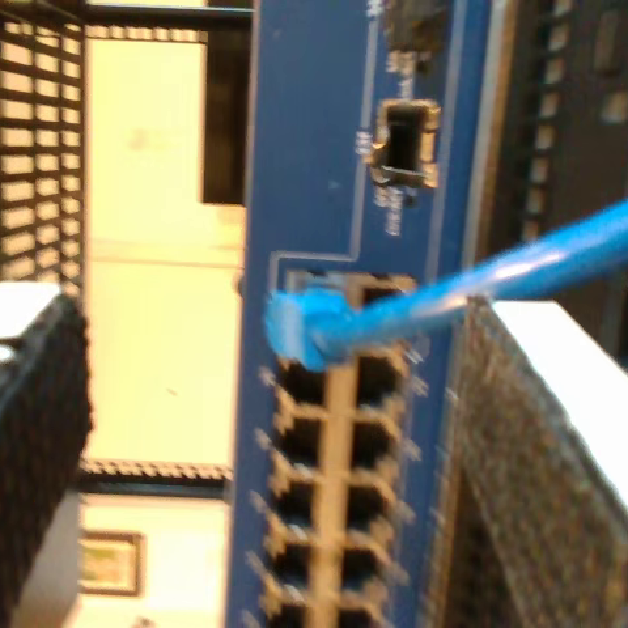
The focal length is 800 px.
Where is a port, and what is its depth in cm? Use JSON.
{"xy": [401, 160], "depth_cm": 15.1}
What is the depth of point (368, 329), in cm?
12.9
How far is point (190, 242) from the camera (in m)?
2.434
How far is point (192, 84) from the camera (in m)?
2.250
